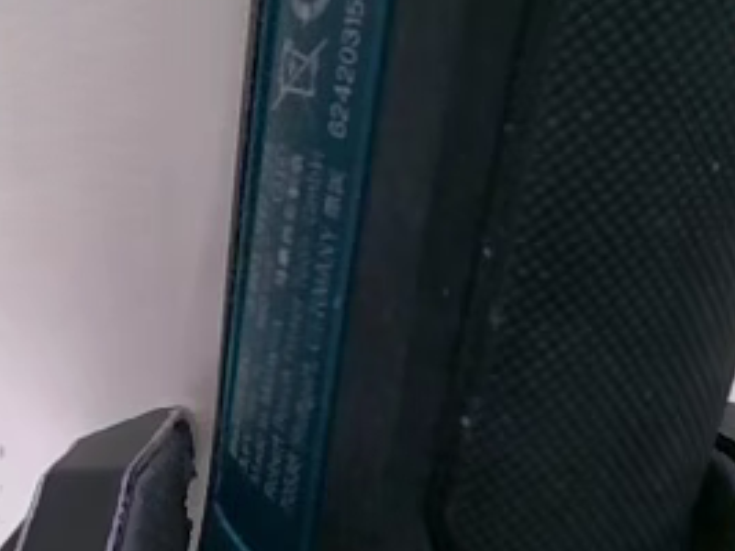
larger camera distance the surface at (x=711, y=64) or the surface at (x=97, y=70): The surface at (x=97, y=70)
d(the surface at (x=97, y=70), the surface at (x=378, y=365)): 0.040 m
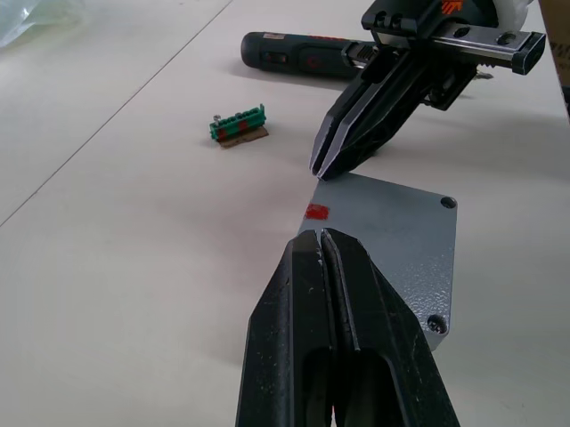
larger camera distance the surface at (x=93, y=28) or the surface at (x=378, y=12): The surface at (x=93, y=28)
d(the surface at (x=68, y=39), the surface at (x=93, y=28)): 0.033 m
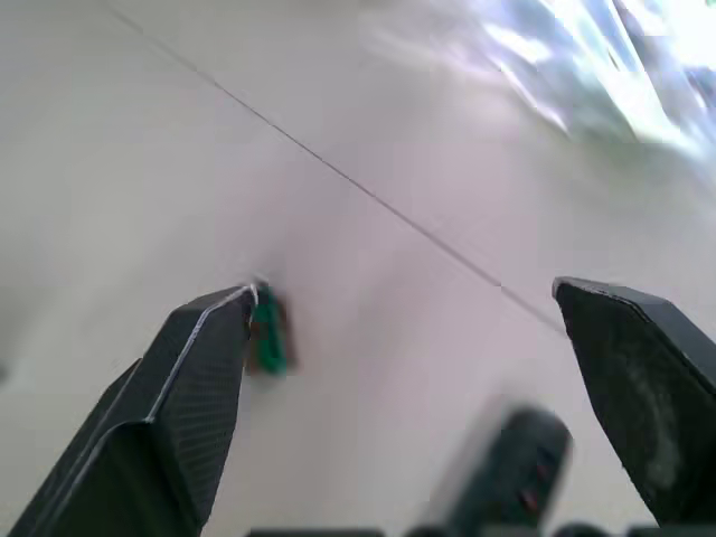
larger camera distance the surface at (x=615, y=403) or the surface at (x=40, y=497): The surface at (x=615, y=403)
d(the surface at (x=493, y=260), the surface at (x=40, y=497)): 0.261 m
